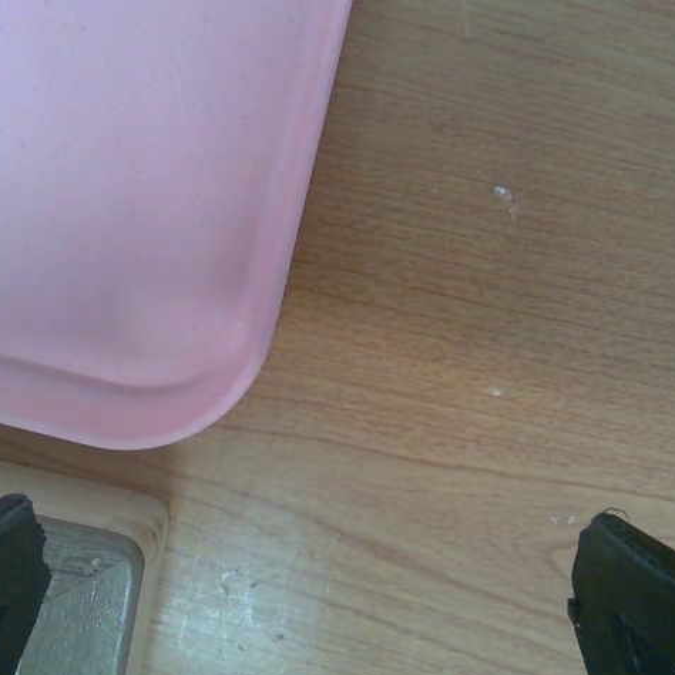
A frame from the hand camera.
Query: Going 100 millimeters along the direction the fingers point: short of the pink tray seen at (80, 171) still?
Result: nope
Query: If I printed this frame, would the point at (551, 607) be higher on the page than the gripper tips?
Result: nope
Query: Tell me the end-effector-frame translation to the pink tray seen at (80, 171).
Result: 55 millimeters left, 51 millimeters up, 62 millimeters forward
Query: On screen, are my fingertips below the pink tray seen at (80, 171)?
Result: yep
